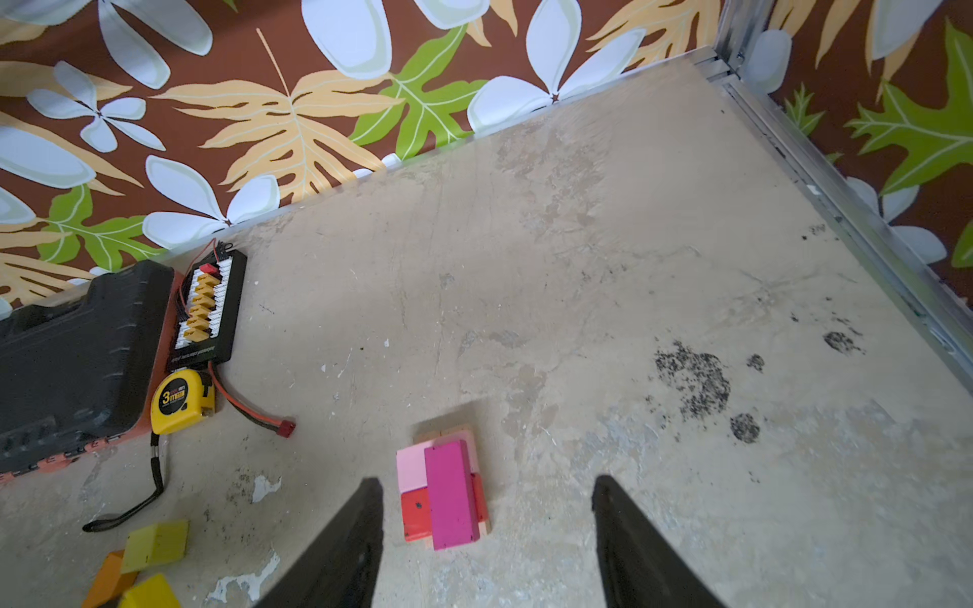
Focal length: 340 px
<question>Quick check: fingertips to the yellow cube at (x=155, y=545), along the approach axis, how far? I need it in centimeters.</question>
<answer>11.3</answer>
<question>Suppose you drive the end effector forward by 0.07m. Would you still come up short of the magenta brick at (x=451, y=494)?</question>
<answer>Yes.</answer>
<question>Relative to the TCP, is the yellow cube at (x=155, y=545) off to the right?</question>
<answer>No.</answer>
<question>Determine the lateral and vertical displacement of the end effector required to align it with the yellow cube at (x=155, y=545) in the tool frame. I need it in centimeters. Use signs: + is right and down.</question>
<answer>(-27.7, 21.5)</answer>
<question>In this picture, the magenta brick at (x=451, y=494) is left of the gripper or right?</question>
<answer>left</answer>
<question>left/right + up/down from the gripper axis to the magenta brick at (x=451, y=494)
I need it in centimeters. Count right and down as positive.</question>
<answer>(-2.1, 12.9)</answer>
